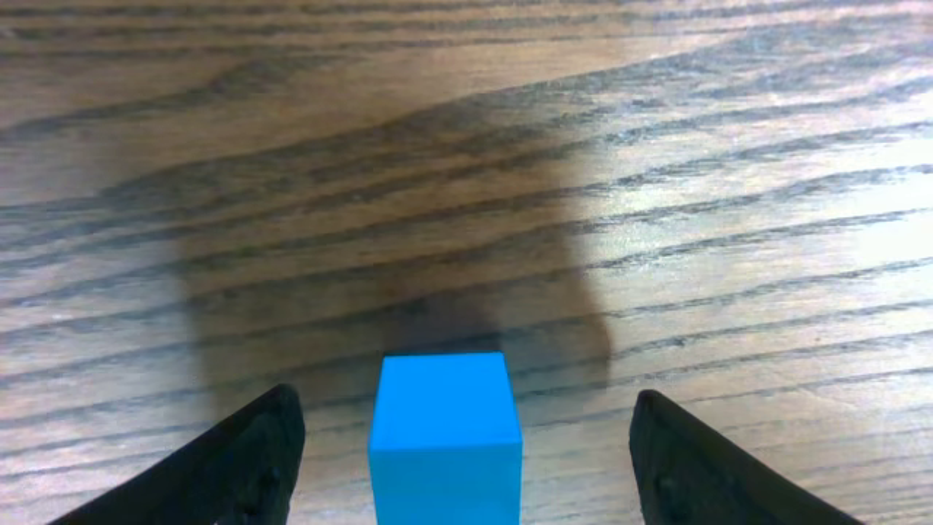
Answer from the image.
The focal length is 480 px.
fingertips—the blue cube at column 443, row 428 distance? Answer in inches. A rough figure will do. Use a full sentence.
Measured from the fingertips, the blue cube at column 443, row 428 is 1 inch away.
